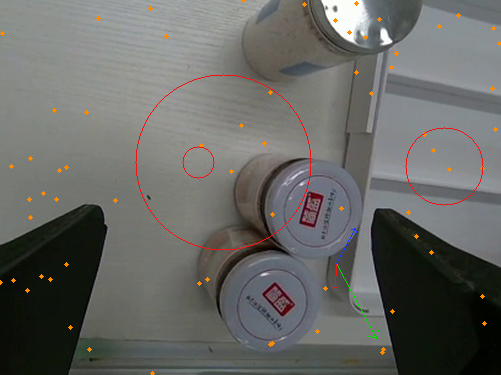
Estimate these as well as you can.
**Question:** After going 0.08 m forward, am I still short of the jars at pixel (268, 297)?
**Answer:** No.

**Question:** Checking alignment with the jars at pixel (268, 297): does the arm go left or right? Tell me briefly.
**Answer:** Relative to the end effector, the jars at pixel (268, 297) falls on the right.

